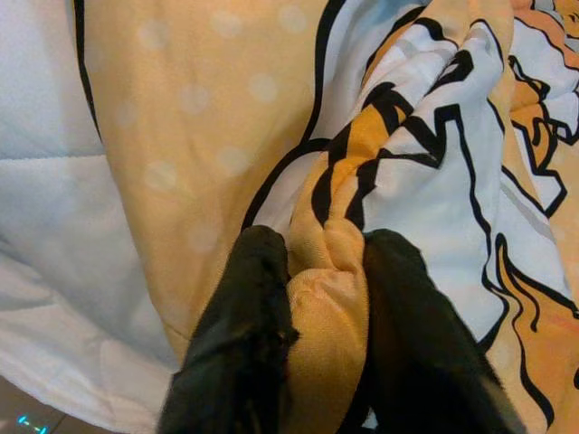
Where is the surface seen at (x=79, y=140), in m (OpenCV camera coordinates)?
(-0.092, -0.033, 0.163)

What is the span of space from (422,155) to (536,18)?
35.4 centimetres

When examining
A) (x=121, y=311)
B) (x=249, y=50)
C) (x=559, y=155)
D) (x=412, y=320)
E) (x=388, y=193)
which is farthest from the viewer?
(x=559, y=155)

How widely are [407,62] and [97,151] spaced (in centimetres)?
13.8

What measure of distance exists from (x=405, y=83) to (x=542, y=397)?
0.135m

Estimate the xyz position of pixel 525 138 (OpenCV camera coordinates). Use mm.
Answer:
(176, -55, 270)

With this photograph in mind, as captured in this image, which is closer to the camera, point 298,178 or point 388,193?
point 388,193

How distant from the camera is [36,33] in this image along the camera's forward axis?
163mm

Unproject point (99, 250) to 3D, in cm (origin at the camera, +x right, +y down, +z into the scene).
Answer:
(-8.7, 1.7, 16.9)

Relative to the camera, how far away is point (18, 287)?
20.1 centimetres

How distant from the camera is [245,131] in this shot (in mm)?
137

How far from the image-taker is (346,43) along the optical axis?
15.2 centimetres

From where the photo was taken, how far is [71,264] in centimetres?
17.7

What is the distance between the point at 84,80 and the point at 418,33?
145mm

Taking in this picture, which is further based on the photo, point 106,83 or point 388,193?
point 106,83

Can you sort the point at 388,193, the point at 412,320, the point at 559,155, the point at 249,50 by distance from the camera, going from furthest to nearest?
the point at 559,155 > the point at 249,50 > the point at 388,193 > the point at 412,320

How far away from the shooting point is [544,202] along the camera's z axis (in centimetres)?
25.2

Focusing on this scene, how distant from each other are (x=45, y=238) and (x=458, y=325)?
18.4cm

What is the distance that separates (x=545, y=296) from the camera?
18.9cm

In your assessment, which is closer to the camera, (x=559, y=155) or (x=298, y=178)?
(x=298, y=178)

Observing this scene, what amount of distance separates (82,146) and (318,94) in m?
0.106

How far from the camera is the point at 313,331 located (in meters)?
0.072

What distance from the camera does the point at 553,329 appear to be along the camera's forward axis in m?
0.179
